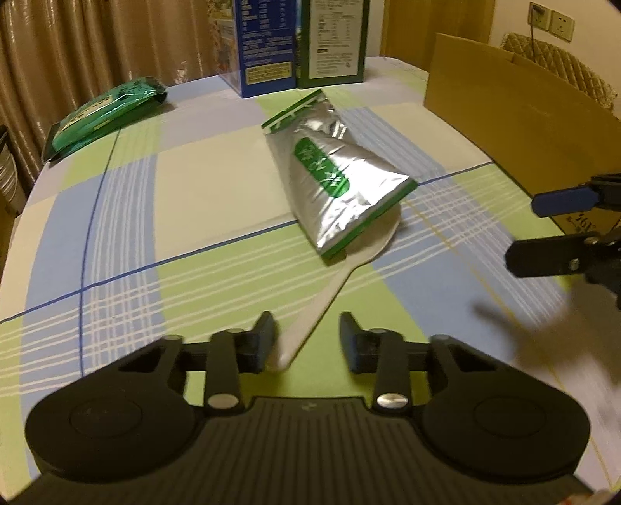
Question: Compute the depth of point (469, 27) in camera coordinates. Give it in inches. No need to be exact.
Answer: About 24 inches.

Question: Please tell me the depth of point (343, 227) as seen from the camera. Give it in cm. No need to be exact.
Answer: About 19 centimeters.

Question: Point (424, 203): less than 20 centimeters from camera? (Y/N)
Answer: N.

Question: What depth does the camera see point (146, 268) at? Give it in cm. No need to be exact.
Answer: About 19 centimeters.

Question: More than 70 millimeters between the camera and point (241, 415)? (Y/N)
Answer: N.

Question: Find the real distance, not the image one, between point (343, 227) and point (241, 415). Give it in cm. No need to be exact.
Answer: About 15 centimeters.

